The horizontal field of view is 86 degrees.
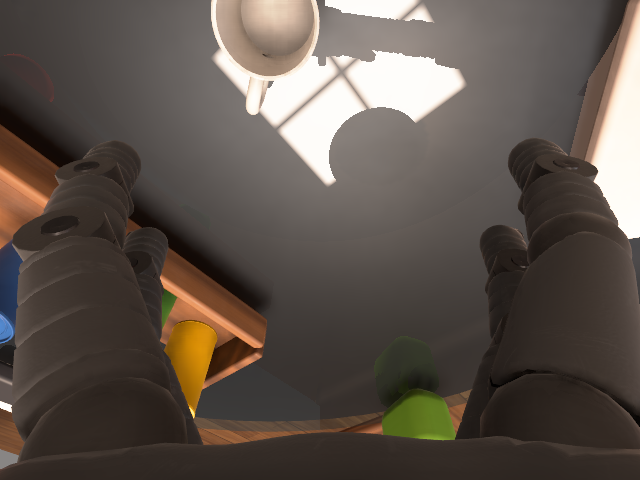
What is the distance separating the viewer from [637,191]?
372 mm

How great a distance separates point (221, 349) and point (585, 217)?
0.53 m

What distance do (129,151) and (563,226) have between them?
0.13m

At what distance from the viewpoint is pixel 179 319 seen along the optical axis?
504 millimetres

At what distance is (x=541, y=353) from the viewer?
4.8cm

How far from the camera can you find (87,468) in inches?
1.32

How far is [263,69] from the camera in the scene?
0.26 meters

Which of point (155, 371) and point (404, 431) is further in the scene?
point (404, 431)

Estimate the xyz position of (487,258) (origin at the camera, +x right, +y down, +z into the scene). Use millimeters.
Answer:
(66, 7, 135)

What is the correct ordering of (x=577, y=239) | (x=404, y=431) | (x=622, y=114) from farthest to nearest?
(x=404, y=431)
(x=622, y=114)
(x=577, y=239)

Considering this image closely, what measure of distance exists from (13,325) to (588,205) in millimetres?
450

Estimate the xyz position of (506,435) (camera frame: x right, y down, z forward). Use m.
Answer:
(0.023, 0.025, 0.043)

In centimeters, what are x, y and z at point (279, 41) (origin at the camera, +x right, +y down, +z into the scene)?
(-3.6, -17.6, 30.5)

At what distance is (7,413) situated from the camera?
2225 mm

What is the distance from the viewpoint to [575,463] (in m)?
0.03

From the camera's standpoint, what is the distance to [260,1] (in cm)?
28.8

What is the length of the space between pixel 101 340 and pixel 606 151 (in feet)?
1.47

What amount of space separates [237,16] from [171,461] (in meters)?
0.33

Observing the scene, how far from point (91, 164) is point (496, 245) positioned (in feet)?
0.47

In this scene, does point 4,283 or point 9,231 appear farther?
point 9,231

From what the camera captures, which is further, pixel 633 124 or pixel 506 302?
pixel 633 124

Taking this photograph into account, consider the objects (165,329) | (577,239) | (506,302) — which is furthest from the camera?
(165,329)

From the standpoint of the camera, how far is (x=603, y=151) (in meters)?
0.35
